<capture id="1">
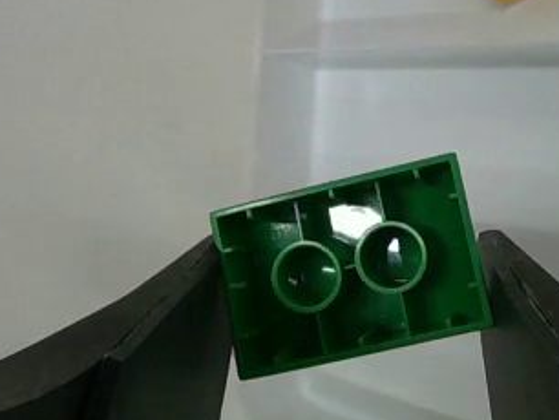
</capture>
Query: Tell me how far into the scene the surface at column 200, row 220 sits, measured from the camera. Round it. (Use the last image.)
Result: 39 cm or so.
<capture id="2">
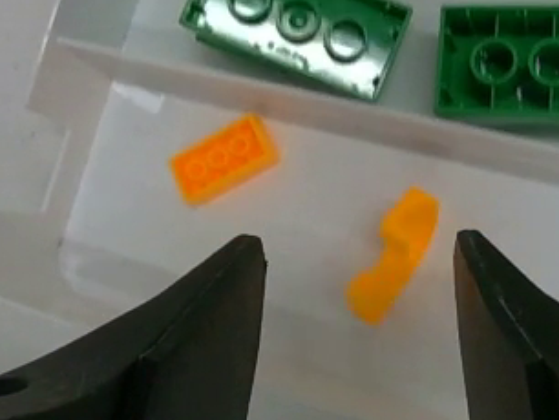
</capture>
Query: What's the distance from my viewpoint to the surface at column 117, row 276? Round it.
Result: Looks like 25 cm.
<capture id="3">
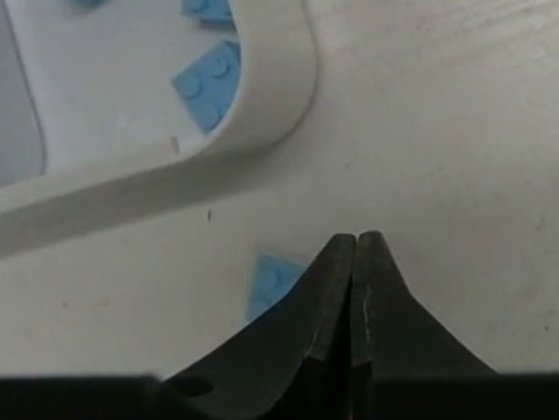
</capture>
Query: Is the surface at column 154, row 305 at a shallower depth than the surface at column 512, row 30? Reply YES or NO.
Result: NO
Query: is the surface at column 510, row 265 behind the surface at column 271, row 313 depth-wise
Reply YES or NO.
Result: YES
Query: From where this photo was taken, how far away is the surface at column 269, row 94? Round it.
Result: That's 13 cm.
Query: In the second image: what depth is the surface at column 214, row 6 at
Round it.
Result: It's roughly 22 cm from the lens.
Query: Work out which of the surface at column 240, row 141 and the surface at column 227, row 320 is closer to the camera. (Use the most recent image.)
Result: The surface at column 240, row 141, I think.
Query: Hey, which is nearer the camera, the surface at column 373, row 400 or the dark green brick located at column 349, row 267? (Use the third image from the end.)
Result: the dark green brick located at column 349, row 267
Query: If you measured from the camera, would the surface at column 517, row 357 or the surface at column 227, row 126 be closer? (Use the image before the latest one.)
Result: The surface at column 517, row 357 sits closer.
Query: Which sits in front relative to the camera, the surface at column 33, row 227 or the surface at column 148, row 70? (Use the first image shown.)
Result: The surface at column 148, row 70, it seems.
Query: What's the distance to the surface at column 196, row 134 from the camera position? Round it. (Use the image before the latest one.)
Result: Roughly 25 cm.
